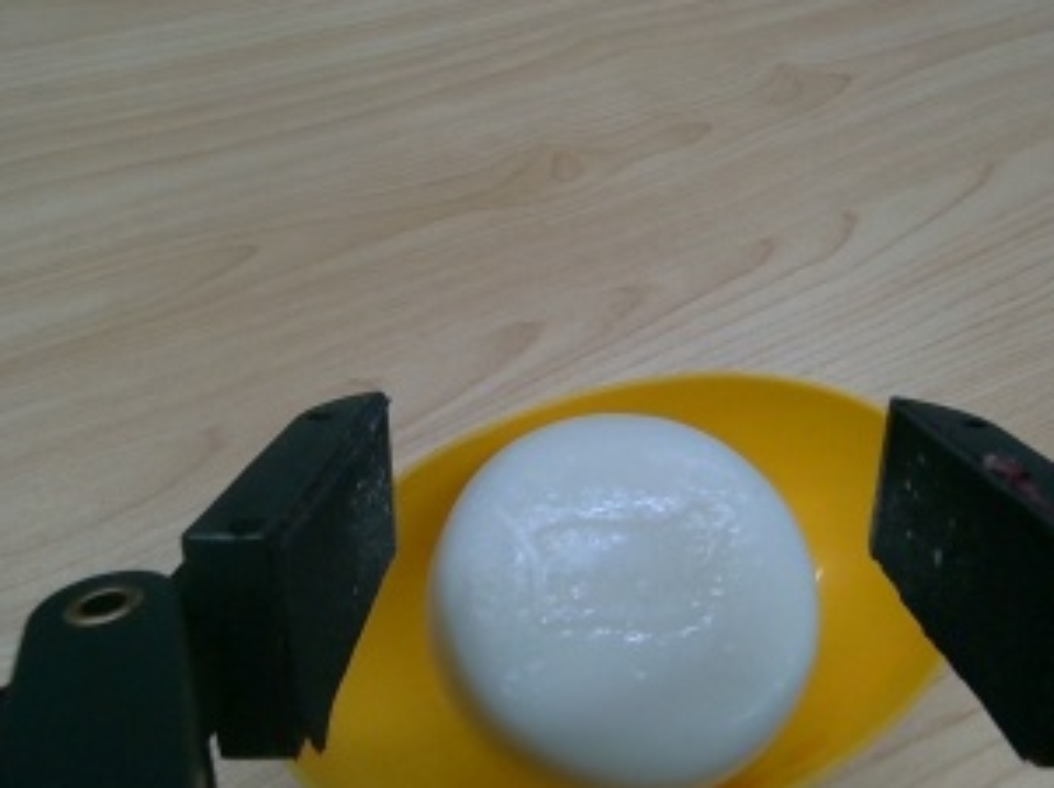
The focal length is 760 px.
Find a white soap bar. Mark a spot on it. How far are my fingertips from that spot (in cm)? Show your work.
Where the fingertips would meet: at (625, 453), depth ≈ 11.4 cm
White soap bar: at (625, 583), depth ≈ 12.0 cm
Forward = object depth - fingertip depth = 12.0 - 11.4 = 0.6 cm
Right of the fingertips ≈ 0.1 cm
Down from the fingertips ≈ 2.1 cm
Total distance = sqrt(forward^2 + right^2 + down^2) = sqrt(0.6^2 + 0.1^2 + 2.1^2) = 2.2 cm
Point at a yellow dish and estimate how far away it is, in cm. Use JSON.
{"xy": [414, 765], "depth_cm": 12.7}
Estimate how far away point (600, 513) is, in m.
0.13
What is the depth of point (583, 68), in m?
0.29
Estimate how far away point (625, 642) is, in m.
0.12
